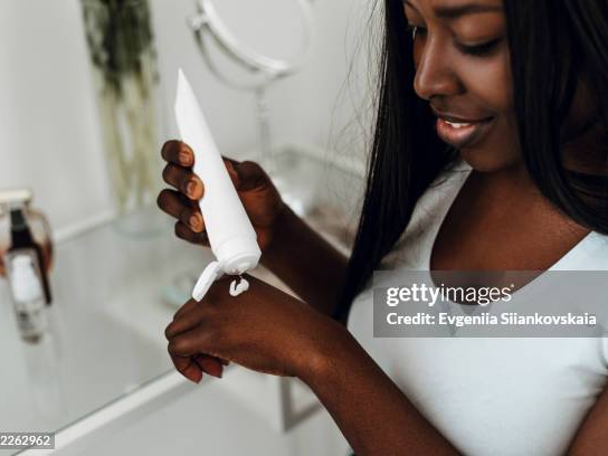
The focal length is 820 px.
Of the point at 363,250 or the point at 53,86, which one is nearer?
the point at 363,250

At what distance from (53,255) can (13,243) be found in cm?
9

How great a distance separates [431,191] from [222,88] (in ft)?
1.90

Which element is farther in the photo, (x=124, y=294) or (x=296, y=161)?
(x=296, y=161)

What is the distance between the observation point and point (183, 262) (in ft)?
3.57

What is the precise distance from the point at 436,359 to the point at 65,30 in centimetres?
67

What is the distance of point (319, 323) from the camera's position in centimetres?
62

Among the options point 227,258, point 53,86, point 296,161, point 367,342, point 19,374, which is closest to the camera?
point 227,258

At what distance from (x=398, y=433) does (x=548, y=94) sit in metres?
0.27

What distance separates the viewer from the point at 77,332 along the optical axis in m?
0.96

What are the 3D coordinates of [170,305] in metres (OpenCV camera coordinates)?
(-0.17, 0.10, 1.02)

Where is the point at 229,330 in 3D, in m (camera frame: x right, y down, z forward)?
(-0.06, 0.08, 0.61)

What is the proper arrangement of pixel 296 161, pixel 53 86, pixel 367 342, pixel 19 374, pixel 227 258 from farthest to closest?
pixel 296 161 > pixel 53 86 > pixel 19 374 > pixel 367 342 > pixel 227 258

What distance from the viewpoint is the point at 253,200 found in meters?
0.75

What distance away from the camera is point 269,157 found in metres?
1.17

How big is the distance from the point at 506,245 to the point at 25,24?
0.68 meters

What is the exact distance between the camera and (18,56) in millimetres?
1039

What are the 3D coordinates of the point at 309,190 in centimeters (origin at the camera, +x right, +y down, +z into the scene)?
(1, -5, 118)

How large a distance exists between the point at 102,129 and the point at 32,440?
425 mm

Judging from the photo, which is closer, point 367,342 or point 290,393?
point 367,342

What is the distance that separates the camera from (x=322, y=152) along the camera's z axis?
1284mm

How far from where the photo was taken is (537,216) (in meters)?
0.67

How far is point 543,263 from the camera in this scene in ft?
2.15
